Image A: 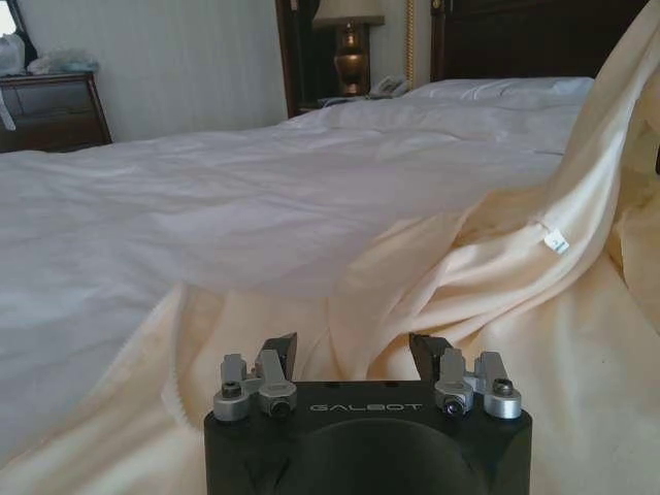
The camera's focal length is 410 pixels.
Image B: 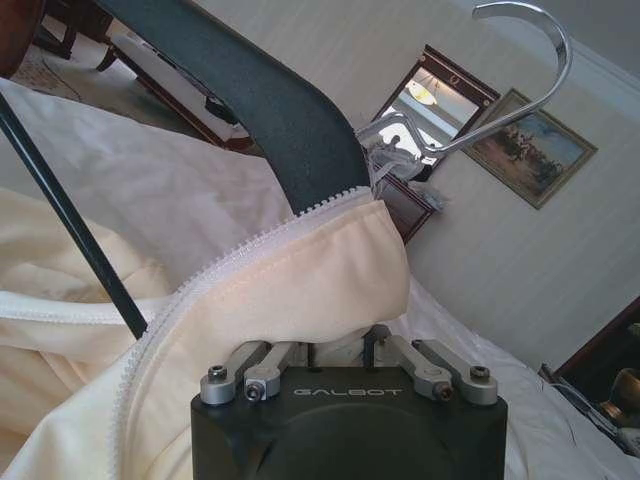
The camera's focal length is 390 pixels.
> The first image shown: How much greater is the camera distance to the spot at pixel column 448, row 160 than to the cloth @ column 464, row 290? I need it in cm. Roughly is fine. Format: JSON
{"answer_cm": 47}
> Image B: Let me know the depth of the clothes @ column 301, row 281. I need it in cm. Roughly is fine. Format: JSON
{"answer_cm": 14}
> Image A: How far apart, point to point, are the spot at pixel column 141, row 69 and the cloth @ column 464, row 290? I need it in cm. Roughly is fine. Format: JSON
{"answer_cm": 341}
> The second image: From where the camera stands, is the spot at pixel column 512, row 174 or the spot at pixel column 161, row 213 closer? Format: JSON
{"answer": "spot at pixel column 161, row 213"}
